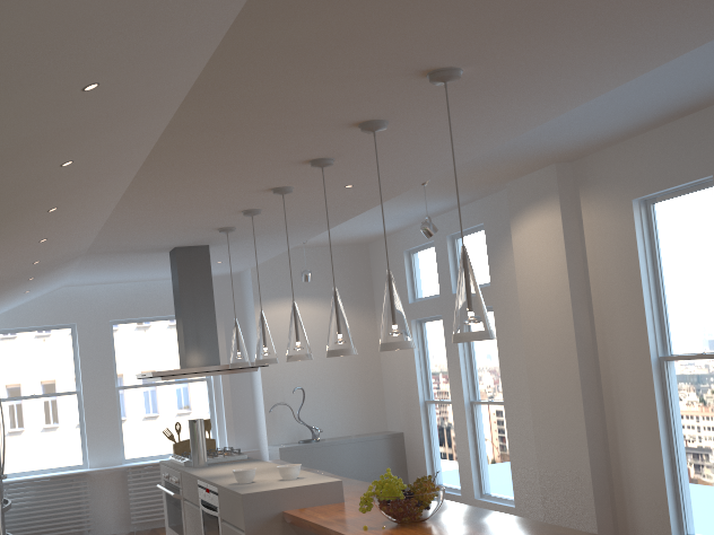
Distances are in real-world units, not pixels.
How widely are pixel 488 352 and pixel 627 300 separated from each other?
2.19 meters

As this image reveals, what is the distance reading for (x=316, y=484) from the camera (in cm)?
566

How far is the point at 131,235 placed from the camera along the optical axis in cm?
691

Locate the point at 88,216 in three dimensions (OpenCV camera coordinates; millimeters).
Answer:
(-1517, -291, 5611)

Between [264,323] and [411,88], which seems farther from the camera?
[264,323]

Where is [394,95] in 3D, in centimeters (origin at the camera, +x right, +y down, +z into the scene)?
(15, -67, 396)

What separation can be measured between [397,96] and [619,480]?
3.74 meters

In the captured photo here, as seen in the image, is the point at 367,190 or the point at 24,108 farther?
the point at 367,190

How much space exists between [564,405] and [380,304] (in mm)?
3670

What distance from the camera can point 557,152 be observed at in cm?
657

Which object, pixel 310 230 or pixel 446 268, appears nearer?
pixel 310 230

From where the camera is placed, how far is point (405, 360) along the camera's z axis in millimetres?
9907

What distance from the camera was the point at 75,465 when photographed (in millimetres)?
9930

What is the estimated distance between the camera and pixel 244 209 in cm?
632

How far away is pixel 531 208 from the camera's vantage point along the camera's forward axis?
726 cm

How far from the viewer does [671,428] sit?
623cm

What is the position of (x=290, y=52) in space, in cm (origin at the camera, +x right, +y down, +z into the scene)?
(-22, -70, 327)

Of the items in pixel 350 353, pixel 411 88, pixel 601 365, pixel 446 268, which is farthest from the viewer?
pixel 446 268

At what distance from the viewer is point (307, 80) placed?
3616 millimetres

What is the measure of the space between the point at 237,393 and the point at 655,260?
529 cm

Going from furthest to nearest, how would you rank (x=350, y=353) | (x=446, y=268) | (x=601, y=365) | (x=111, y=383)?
(x=111, y=383), (x=446, y=268), (x=601, y=365), (x=350, y=353)

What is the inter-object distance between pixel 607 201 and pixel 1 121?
461 cm

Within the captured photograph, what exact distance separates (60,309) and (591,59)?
740 cm
